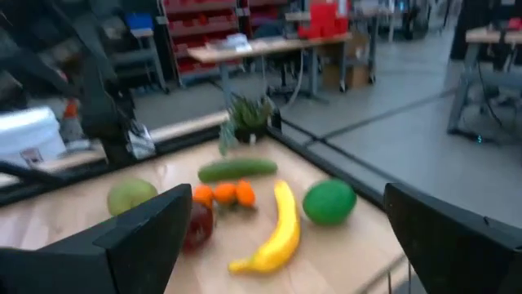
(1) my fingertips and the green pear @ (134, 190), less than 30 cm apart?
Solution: No.
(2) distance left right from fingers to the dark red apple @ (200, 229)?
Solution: It comes to 9.9 cm left.
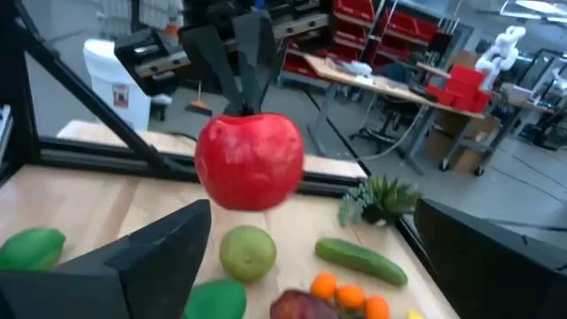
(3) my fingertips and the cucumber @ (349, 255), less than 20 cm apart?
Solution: No.
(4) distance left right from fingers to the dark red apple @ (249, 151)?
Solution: It comes to 3.2 cm left.
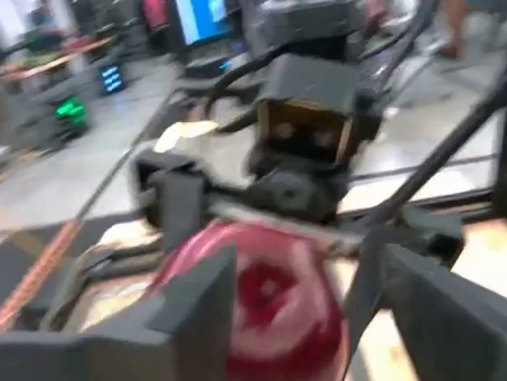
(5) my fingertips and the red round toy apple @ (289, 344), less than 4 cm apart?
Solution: Yes.
